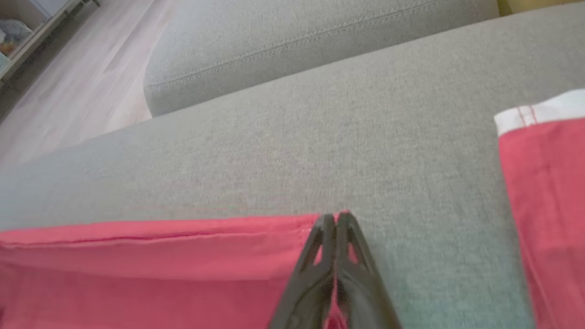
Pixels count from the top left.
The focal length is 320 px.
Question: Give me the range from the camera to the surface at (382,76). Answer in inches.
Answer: 10.4 in.

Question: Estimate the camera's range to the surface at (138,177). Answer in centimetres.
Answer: 29.9 cm.

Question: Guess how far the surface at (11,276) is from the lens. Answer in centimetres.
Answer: 27.1 cm.

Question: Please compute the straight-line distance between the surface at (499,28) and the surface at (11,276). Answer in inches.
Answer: 17.7 in.

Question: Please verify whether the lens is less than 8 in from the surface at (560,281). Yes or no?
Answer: Yes.

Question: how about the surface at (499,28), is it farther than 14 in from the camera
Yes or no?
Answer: No.

